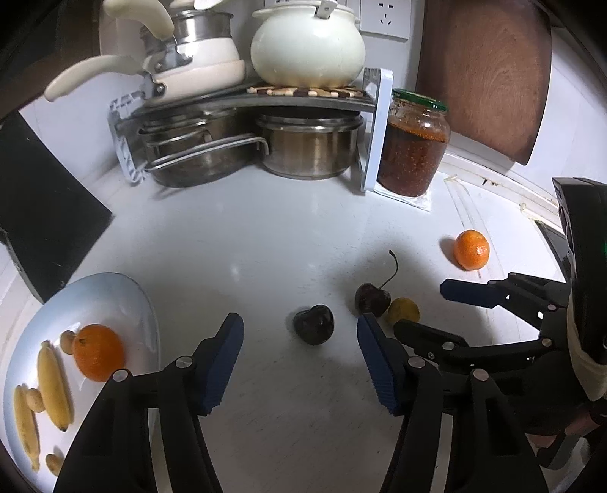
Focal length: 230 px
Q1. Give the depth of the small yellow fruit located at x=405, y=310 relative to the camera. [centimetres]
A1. 16.1 cm

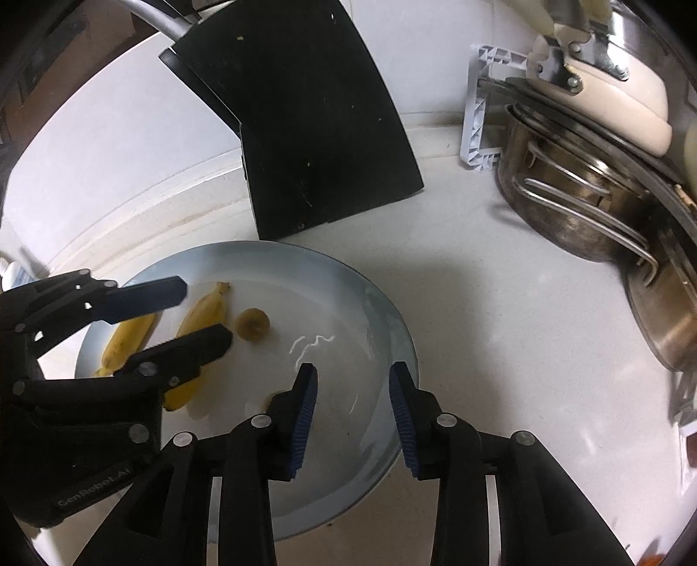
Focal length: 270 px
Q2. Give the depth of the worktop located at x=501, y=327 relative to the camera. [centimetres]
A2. 17.2 cm

